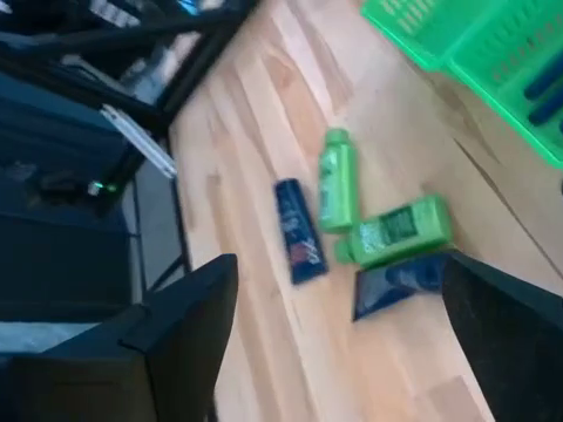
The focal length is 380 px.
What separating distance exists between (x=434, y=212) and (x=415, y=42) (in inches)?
6.48

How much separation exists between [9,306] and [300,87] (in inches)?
94.80

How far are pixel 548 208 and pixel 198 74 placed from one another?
1.828 ft

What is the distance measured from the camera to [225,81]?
1.917 feet

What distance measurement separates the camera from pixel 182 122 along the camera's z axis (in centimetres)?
66.3

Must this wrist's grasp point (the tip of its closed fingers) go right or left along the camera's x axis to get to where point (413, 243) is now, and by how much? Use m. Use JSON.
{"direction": "right", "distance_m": 0.078}

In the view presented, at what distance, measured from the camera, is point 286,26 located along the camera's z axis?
19.55 inches

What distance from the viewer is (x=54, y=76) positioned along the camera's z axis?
0.582 metres

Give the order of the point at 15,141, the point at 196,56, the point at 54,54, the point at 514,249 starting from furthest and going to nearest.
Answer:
the point at 15,141 > the point at 196,56 > the point at 54,54 > the point at 514,249

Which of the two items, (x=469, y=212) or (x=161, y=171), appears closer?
(x=469, y=212)

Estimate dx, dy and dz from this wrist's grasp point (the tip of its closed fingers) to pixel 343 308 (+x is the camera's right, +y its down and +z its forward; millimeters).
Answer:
(36, 68, 226)

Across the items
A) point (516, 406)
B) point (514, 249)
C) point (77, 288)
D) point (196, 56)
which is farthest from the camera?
point (77, 288)

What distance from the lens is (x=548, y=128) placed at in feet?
0.776

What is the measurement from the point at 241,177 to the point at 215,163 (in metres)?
0.074

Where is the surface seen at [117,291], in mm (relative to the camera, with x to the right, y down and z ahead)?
(-1091, 538, 2646)

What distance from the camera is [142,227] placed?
2912 mm

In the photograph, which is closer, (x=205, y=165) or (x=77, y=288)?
(x=205, y=165)

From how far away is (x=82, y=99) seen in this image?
24.46 inches

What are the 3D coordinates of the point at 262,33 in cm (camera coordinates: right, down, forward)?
(-2.6, -25.1, 53.9)

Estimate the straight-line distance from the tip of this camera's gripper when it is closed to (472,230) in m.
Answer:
0.197

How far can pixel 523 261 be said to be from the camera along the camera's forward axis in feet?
0.774

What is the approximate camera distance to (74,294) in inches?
96.35

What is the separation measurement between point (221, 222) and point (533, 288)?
1.485ft

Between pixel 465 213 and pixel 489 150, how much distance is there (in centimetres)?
5.0

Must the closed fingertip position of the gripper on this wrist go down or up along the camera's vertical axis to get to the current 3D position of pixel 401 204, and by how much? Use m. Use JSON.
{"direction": "up", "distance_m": 0.023}

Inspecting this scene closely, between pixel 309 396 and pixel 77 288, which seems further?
pixel 77 288

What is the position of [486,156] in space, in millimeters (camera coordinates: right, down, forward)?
(150, -40, 269)
